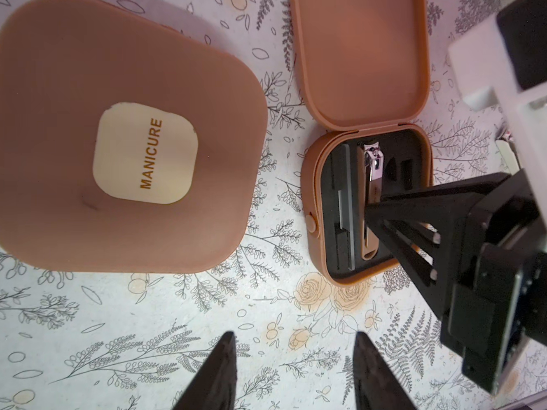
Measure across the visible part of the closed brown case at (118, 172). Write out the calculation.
Actual size ≈ 10.3 cm
Edge pixels: (105, 271), (139, 17)
Size in pixels = √((139 − 105)² + (271 − 17)²) = 256 px
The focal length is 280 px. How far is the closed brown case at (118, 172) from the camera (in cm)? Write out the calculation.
Depth = focal length × actual size ÷ size in pixels = 280 × 10.3 ÷ 256 = 11.3 cm
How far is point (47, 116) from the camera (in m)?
0.104
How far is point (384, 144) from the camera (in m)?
0.198
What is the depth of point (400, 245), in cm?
16.1
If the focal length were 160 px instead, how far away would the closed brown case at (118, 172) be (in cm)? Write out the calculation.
Depth = focal length × actual size ÷ size in pixels = 160 × 10.3 ÷ 256 = 6.4 cm
